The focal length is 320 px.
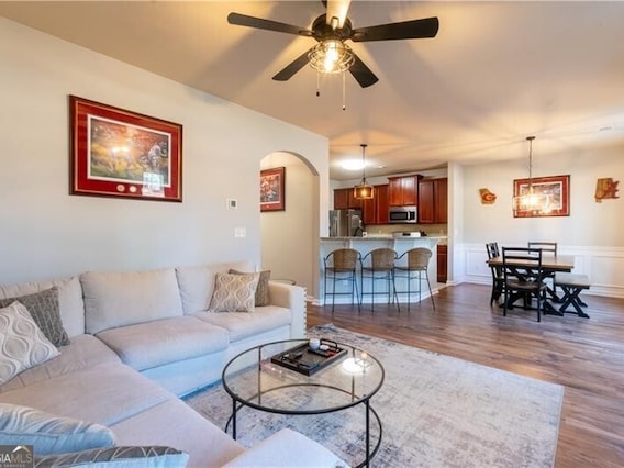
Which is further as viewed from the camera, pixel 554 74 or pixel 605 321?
pixel 605 321

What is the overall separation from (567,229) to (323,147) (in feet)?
16.4

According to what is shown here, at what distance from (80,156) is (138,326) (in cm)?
144

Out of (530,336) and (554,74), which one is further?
(530,336)

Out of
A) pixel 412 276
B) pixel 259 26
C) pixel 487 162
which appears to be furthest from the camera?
pixel 487 162

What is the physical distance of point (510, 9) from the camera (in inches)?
80.6

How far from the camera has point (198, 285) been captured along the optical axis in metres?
2.95

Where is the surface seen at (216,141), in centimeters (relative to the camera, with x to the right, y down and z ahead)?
(-106, -104, 357)

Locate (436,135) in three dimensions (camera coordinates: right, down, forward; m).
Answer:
(1.89, -1.49, 4.79)

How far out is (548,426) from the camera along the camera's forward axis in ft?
6.47

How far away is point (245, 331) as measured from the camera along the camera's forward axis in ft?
8.57

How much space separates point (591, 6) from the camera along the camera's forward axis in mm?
1999

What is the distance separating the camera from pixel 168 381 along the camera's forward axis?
2.21 meters

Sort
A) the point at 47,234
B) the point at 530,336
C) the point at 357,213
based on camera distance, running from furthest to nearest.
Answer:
the point at 357,213 → the point at 530,336 → the point at 47,234

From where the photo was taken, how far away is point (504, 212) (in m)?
6.72

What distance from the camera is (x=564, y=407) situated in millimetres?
2193

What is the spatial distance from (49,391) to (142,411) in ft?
1.62

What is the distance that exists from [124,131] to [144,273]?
1.26 m

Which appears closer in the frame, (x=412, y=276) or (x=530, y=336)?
(x=530, y=336)

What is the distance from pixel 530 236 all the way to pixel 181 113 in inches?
264

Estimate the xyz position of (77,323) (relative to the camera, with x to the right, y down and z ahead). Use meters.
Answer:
(-1.63, 0.62, 2.24)

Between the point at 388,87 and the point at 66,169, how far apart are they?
294 cm

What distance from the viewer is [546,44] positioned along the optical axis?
7.94 ft
